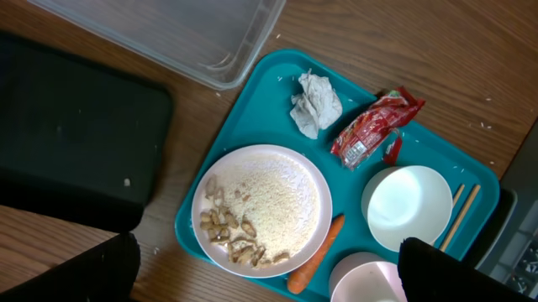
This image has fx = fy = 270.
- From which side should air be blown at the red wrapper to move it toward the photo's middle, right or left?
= right
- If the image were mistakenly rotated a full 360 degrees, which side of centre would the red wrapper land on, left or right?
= right
